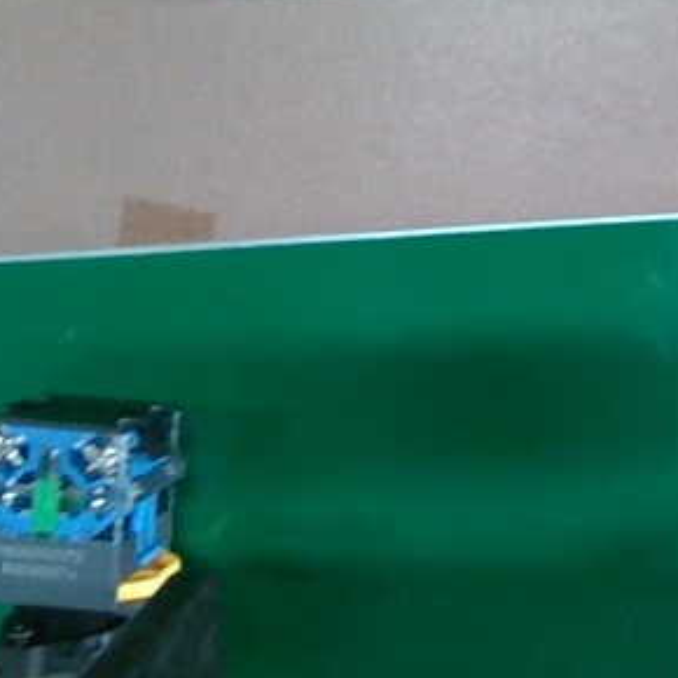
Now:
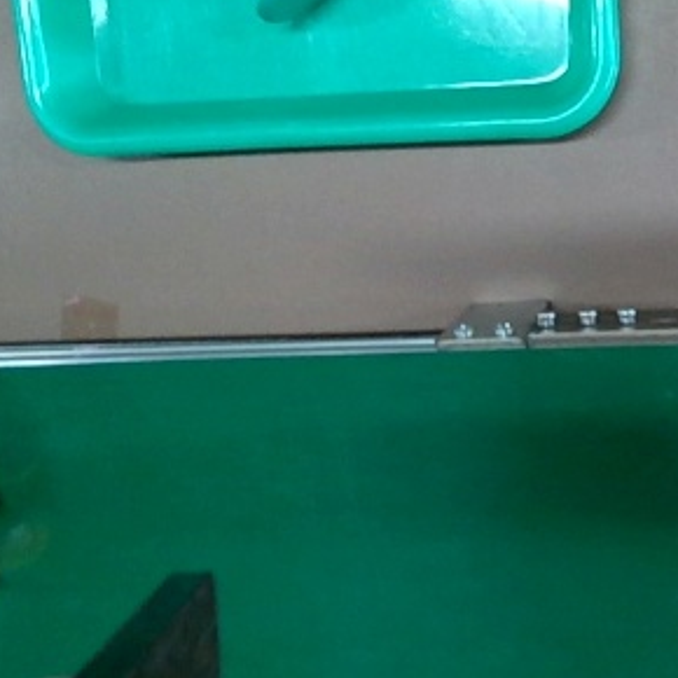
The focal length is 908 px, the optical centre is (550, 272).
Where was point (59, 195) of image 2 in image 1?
[131, 45]
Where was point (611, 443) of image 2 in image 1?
out of view
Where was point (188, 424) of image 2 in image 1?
[425, 343]
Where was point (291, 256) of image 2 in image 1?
[502, 132]
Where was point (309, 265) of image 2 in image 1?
[530, 146]
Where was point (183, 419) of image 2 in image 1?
[417, 335]
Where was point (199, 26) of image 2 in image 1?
out of view
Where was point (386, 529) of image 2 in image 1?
out of view
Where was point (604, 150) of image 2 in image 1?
out of view
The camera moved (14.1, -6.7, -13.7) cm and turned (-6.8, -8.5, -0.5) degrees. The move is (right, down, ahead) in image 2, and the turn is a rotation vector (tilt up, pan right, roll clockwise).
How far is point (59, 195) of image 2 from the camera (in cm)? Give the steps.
Same point in image 1: (131, 45)
Lens distortion: small
Without the rotation = (131, 45) rotated by (6.8, 8.5, 0.5) degrees = (275, -61)
Shift in y = -61 - 195 = -256 px
Pixels from centre = -61 - 272 = -333 px
Depth = (focal length × move down - pixels from centre × move ahead) / shift = (908 × (-6.7) - (-333) × (-13.7)) / (-256) = (-6083.6 - 4562.1) / (-256) = -10645.7 / (-256) = 41.6 cm
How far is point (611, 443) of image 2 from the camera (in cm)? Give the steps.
Same point in image 1: out of view, so can't triangulate
Depth by eye ≈ 32.3 cm
